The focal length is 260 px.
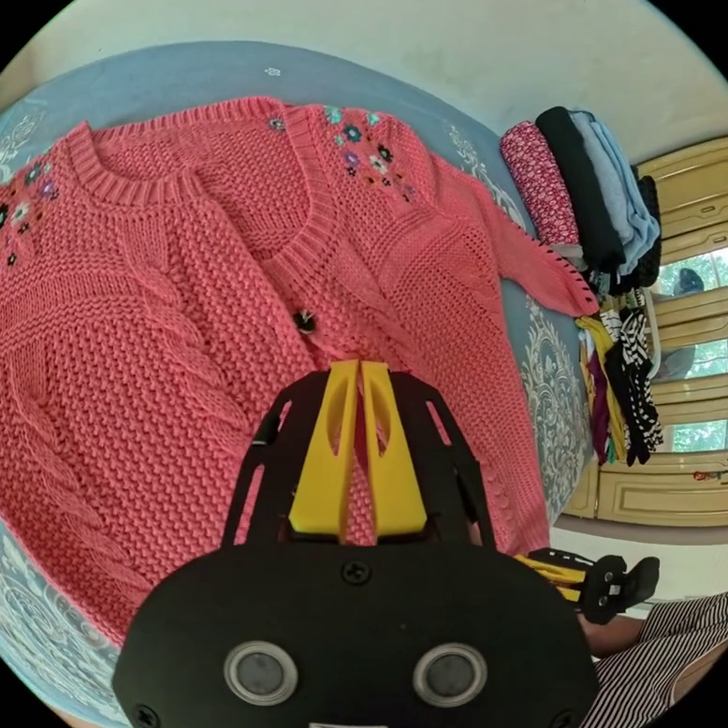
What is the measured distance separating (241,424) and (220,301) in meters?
0.079

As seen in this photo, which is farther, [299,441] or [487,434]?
[487,434]

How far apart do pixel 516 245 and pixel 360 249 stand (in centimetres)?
30.0

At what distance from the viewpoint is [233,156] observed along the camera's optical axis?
165 millimetres

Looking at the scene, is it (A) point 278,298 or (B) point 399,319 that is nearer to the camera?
(A) point 278,298

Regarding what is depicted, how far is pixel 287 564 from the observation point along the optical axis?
0.046 meters

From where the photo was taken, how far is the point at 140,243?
127mm

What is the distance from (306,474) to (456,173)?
0.401 meters

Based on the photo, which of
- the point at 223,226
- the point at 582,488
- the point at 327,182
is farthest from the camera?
the point at 582,488

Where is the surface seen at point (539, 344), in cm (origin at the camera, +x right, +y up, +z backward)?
(28.7, 3.4, -37.6)

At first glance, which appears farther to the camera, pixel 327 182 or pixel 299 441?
pixel 327 182

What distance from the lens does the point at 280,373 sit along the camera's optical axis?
0.543 feet

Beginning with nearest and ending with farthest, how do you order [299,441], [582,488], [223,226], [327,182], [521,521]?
[299,441]
[223,226]
[327,182]
[521,521]
[582,488]

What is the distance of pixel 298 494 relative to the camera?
0.220 feet

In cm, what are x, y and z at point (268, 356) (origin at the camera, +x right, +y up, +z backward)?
(-6.2, 0.6, -16.3)

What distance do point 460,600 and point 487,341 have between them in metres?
0.259

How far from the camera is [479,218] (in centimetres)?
27.1

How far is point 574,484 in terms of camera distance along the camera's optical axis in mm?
418

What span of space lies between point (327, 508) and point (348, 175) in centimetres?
26.5

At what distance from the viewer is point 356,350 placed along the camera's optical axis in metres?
0.191

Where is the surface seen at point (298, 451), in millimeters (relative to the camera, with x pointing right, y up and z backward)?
(-21, -28, -79)

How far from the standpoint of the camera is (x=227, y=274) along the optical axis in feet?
0.509

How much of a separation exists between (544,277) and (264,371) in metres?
0.483
